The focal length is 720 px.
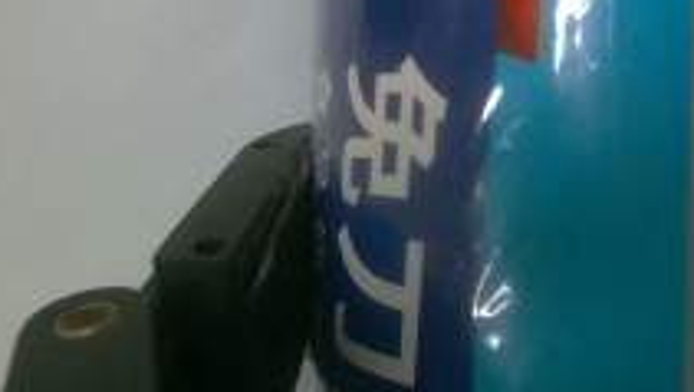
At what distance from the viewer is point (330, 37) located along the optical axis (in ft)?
0.258

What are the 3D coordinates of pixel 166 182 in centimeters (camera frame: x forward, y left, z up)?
(12.9, 3.0, 0.3)

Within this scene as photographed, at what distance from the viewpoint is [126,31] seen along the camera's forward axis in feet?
0.425

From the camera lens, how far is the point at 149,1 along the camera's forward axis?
129mm

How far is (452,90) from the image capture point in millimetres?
69

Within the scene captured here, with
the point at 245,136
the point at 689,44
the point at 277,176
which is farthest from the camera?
the point at 245,136

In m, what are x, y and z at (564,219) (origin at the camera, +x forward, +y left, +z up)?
(0.066, -0.021, -0.002)

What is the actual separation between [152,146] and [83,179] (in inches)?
0.49

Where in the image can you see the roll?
[544,130]

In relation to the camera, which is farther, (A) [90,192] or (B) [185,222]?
(A) [90,192]

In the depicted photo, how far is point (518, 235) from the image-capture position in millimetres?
67

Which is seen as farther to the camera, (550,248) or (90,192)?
(90,192)

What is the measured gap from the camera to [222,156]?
0.423 ft

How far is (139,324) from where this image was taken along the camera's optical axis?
7.1cm

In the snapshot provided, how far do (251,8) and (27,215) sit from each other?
51mm

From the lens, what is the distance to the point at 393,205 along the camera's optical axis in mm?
74

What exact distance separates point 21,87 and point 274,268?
7.5 cm
